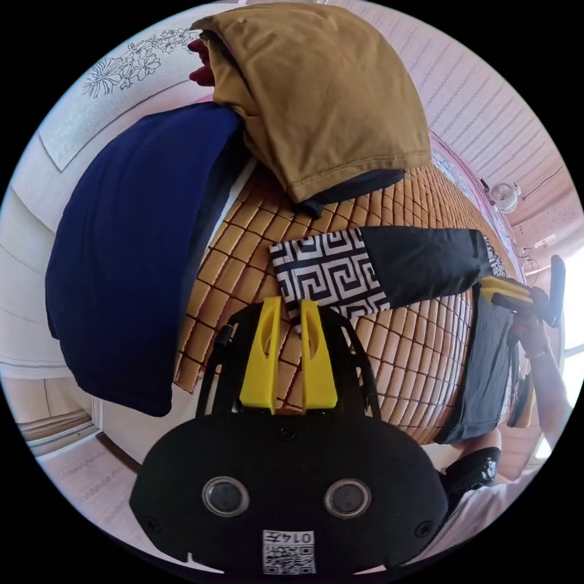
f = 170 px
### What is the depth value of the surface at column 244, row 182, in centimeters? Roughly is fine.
21 cm

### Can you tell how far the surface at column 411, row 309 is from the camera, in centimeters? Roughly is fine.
21 cm

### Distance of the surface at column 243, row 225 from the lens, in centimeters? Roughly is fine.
20 cm

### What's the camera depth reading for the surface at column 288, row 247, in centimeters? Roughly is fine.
19 cm

